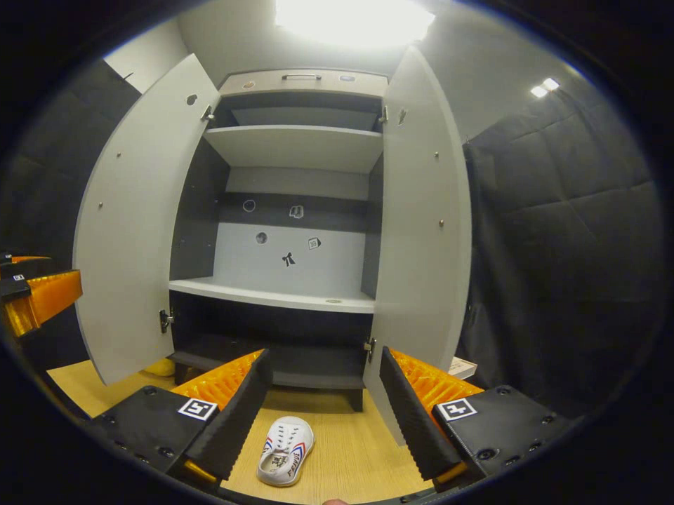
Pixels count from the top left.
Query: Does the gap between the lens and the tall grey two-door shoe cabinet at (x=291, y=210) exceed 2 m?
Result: No
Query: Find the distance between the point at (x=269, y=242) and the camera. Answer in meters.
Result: Maybe 0.684 m.
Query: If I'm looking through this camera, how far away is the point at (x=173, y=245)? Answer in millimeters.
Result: 414 mm or so.
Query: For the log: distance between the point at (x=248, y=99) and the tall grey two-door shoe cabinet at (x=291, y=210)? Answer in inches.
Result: Around 17.5 in.
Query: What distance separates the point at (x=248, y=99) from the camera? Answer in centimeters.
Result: It's 48.3 cm away.
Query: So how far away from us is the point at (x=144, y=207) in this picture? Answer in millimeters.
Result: It's roughly 295 mm from the lens.
